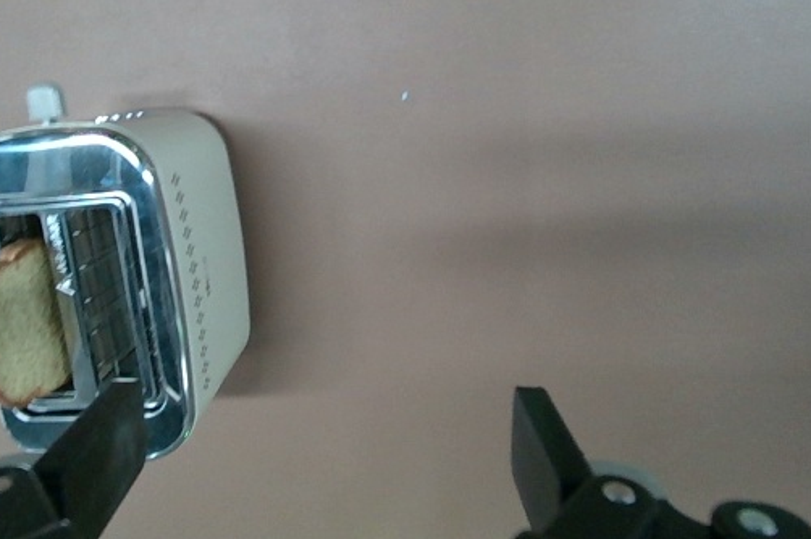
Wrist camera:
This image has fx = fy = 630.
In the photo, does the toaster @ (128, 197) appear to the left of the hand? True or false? true
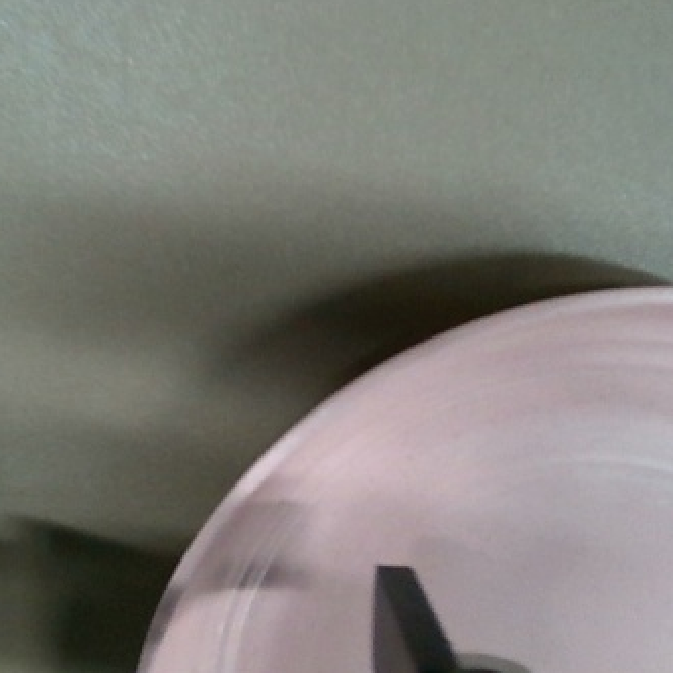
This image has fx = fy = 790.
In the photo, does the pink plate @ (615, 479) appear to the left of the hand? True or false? false
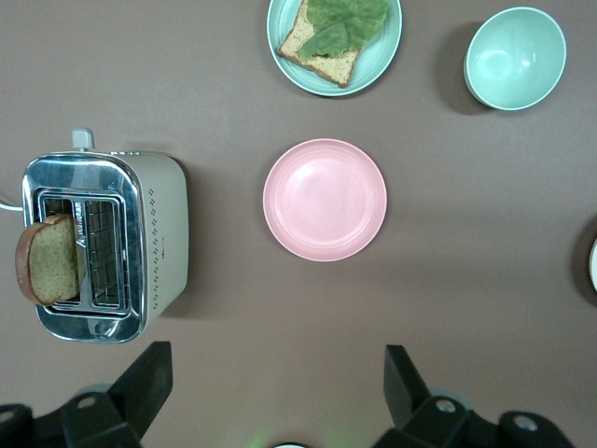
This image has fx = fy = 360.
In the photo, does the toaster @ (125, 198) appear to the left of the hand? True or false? true
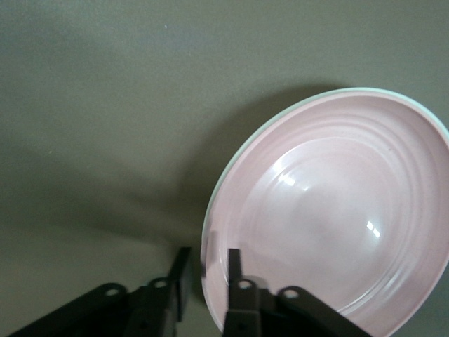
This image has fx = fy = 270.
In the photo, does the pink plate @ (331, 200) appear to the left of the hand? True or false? false
